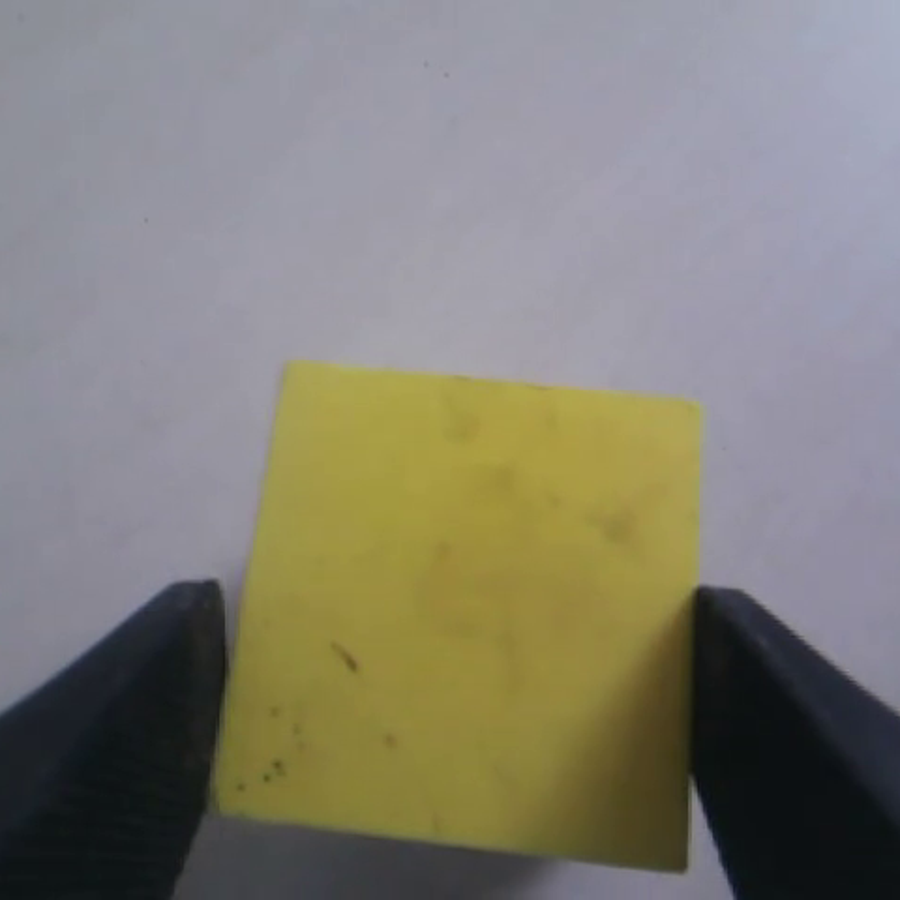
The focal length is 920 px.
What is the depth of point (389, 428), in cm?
12.6
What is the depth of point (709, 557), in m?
0.259
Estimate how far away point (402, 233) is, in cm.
28.7
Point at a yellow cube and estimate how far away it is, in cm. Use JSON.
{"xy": [462, 670], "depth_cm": 11.4}
